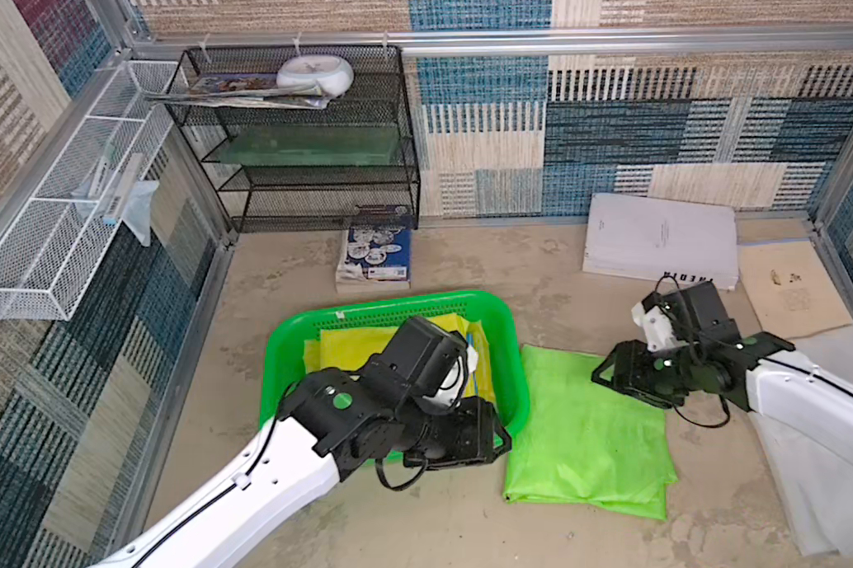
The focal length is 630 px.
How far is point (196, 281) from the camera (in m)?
1.176
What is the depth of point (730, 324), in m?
0.717
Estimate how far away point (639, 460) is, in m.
0.908
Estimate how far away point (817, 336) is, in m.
1.039
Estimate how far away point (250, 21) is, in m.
0.937
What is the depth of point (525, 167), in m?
1.178
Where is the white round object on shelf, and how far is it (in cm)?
(332, 76), 89.9 cm
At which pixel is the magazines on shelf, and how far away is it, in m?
(261, 93), 0.807 m
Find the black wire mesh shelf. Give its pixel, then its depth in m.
(325, 135), 1.084 m
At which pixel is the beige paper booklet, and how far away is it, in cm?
(789, 294), 111.2 cm
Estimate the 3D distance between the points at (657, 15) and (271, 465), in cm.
83.3
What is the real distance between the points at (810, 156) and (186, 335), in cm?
119.3
